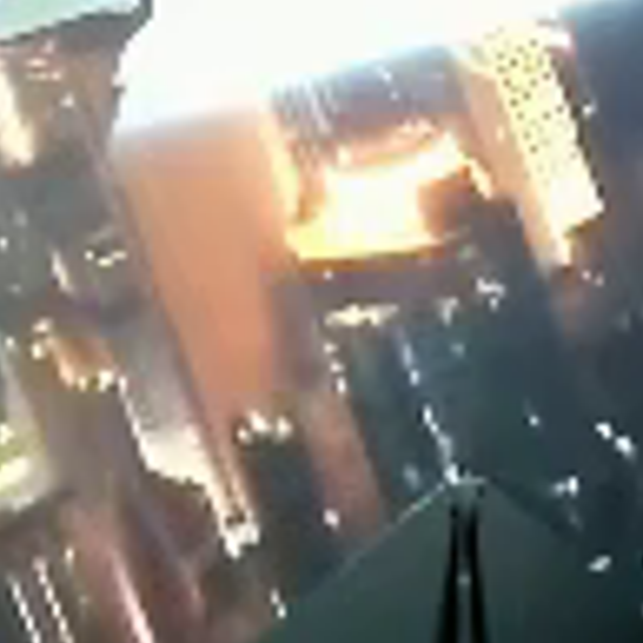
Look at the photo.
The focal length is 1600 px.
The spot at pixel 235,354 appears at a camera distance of 50 centimetres.
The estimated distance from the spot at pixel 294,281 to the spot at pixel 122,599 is 11 centimetres.
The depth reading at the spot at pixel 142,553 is 48 centimetres.
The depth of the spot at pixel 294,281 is 51 centimetres.
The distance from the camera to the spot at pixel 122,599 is 48 centimetres.
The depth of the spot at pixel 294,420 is 50 centimetres.
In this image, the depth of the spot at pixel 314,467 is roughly 50 centimetres.
